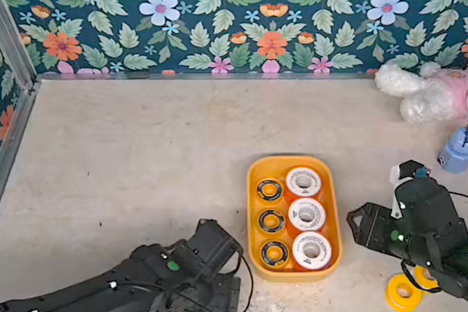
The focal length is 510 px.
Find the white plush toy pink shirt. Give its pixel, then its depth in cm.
(428, 93), 105.7 cm
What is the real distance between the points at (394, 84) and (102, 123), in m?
0.65
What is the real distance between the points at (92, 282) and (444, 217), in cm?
42.9
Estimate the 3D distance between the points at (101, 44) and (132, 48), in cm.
7.0
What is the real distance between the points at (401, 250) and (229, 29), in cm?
64.7
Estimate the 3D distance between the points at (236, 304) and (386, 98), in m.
0.61
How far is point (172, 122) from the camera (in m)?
1.14
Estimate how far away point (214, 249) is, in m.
0.68
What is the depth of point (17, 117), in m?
1.21
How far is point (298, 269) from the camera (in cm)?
88.8
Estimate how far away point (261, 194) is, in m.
1.00
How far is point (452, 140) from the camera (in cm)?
100.8
